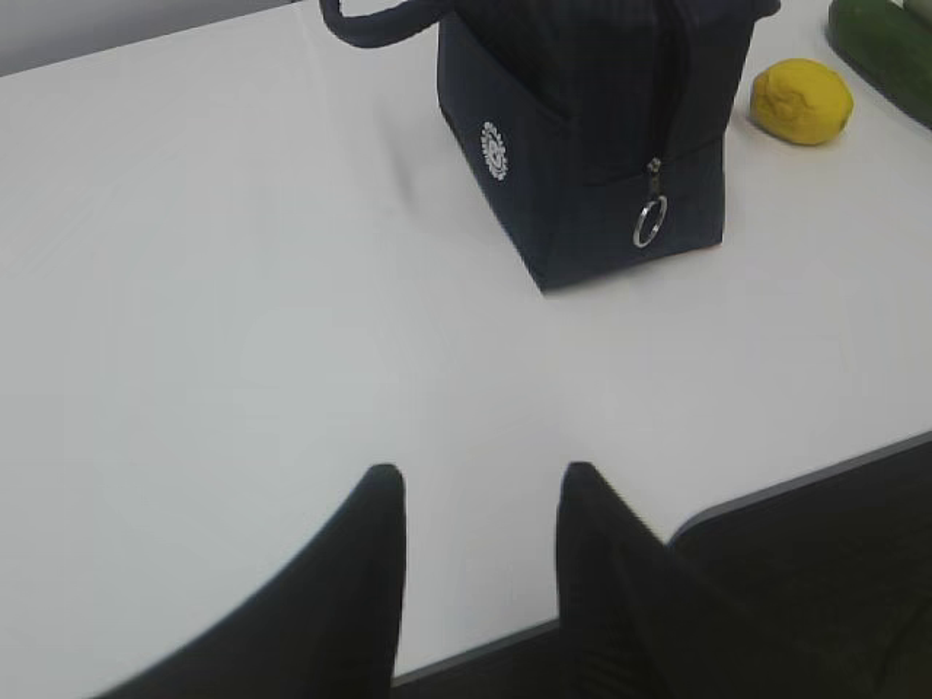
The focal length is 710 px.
Question: Based on the hand-eye camera, up or down to aim at the bag at <587, 108>?
Answer: up

Question: Based on the hand-eye camera, up or down to aim at the round white logo?
Answer: up

Question: Is the bag at <587, 108> right of the gripper or left of it?
Answer: right

